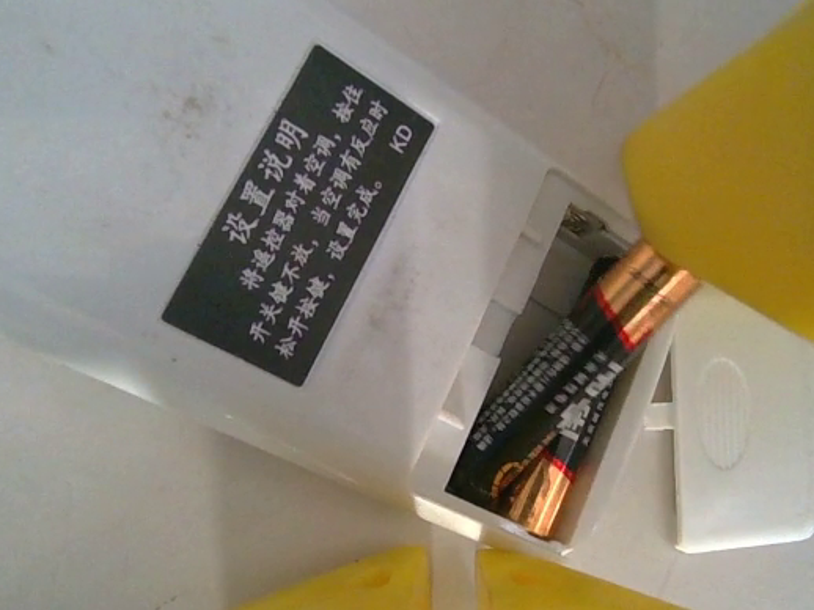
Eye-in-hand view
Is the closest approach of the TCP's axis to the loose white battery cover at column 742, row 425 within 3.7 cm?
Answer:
no
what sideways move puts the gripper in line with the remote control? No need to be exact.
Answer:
left: 3 cm
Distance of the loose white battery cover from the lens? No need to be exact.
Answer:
approximately 11 cm
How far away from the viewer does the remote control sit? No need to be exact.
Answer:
approximately 7 cm
